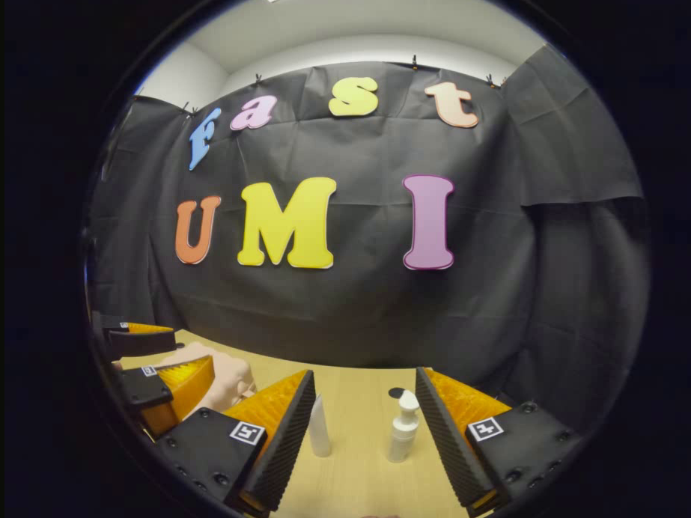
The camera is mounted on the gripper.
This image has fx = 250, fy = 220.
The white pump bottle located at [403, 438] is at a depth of 29.1 centimeters.
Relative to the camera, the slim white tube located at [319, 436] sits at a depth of 32.6 centimeters.
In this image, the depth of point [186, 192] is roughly 85.9 centimeters.
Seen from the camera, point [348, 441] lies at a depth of 38.7 centimeters.
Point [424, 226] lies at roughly 70.0 centimeters from the camera.
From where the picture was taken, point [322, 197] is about 75.6 centimeters away.
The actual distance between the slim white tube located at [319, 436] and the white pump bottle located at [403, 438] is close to 15.0 centimeters.
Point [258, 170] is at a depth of 79.2 centimeters.
